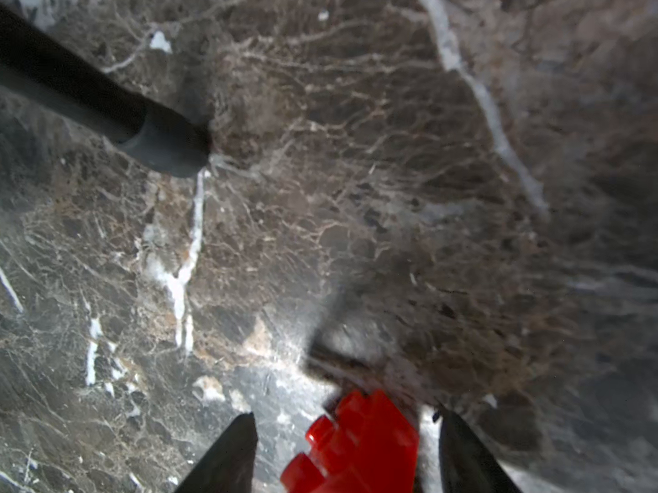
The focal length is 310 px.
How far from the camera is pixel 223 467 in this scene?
72 millimetres

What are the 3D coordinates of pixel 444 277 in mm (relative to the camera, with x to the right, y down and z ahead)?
(33, 8, 87)

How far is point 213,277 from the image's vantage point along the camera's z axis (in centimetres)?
11.8

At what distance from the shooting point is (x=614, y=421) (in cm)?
7.7

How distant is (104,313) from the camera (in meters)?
0.15

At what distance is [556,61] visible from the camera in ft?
0.23

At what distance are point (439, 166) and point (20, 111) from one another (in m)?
0.18

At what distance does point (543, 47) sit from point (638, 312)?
0.208ft

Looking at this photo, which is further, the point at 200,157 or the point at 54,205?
the point at 54,205

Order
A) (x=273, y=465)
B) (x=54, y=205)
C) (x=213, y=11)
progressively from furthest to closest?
(x=54, y=205)
(x=273, y=465)
(x=213, y=11)

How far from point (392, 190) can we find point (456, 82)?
0.097 feet

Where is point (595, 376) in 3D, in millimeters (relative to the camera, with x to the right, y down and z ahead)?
(70, 32, 77)

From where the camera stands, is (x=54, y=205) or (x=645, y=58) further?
(x=54, y=205)

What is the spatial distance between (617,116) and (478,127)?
0.03 m

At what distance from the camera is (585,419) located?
7.9 cm

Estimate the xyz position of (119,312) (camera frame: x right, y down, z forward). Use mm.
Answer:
(-94, 28, 142)

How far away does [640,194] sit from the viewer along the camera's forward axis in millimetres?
67

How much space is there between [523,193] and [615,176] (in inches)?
0.74

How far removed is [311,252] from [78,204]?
0.11 metres

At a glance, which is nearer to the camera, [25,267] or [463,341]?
[463,341]

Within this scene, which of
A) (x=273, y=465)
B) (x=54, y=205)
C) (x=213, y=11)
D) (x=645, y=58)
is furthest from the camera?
(x=54, y=205)

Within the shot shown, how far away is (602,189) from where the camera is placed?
70 millimetres

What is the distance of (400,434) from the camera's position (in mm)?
91
